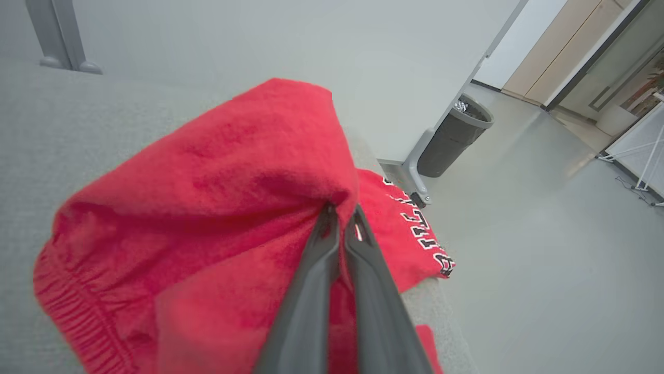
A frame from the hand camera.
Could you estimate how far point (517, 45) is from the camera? About 2.51 m from the camera.
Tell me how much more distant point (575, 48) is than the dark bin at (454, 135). Roughly 1.71 m farther from the camera.
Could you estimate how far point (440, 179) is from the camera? The camera is 1.23 m from point (440, 179).
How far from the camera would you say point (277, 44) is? 0.59 m or so.
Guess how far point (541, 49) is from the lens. 2.61 m, roughly.
